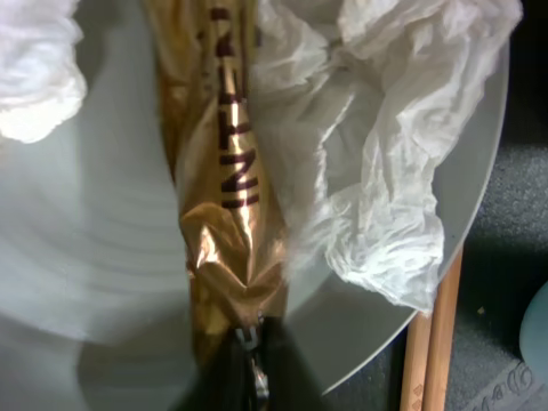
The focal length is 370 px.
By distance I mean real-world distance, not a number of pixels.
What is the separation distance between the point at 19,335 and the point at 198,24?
0.351 ft

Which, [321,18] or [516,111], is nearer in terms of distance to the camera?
[321,18]

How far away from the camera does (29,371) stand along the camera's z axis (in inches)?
4.56

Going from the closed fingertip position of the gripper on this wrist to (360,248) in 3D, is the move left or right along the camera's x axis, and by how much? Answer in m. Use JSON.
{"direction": "right", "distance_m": 0.029}

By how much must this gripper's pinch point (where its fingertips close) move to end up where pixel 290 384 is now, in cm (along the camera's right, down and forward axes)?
(0.8, -0.4, -3.3)

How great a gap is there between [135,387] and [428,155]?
4.54 inches

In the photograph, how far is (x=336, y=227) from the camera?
0.339ft

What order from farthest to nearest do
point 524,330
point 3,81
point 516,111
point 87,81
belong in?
point 524,330
point 516,111
point 87,81
point 3,81

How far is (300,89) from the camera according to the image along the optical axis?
98 mm

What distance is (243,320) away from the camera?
85mm

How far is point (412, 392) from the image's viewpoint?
15.4cm

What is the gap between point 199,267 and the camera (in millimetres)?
84

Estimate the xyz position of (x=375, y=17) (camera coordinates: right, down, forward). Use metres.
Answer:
(0.024, -0.044, 0.088)

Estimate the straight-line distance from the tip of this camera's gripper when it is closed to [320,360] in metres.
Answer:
0.037

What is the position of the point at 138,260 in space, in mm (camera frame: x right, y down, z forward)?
(-43, 18, 116)

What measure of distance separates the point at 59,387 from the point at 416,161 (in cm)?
13.2

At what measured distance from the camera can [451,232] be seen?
0.123m

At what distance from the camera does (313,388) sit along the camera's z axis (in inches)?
2.41

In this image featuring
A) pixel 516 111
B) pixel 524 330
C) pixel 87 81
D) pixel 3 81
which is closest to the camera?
pixel 3 81

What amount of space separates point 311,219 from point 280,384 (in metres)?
0.046

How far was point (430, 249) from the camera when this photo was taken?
0.371ft

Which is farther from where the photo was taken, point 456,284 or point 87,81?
point 456,284

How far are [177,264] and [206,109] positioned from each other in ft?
0.190

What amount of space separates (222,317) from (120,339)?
0.181 ft

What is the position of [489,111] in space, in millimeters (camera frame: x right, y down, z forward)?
(69, -30, 122)

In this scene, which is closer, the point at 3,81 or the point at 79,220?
the point at 3,81

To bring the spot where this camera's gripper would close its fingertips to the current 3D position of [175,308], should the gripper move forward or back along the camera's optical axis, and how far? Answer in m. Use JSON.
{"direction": "forward", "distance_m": 0.028}
